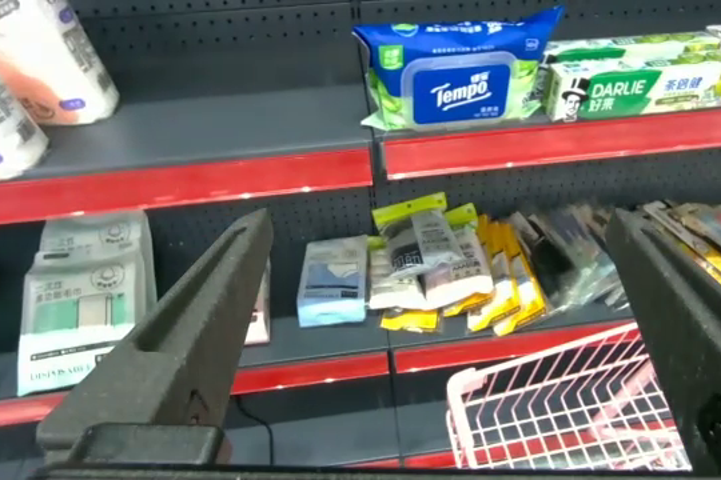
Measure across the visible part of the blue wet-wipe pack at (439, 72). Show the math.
Real size ≈ 16.6 cm
Endpoints: (368, 79), (538, 63)
Size in pixels = √((538 − 368)² + (79 − 63)²) = 171 px
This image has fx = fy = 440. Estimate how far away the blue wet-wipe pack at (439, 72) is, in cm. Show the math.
Distance from the camera = focal length × real size ÷ size in pixels = 440 × 16.6 ÷ 171 = 42.7 cm
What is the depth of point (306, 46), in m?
0.658
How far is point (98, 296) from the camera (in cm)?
74.7
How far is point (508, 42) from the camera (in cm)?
40.5
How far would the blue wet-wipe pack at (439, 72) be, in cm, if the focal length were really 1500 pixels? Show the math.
Distance from the camera = focal length × real size ÷ size in pixels = 1500 × 16.6 ÷ 171 = 145.6 cm
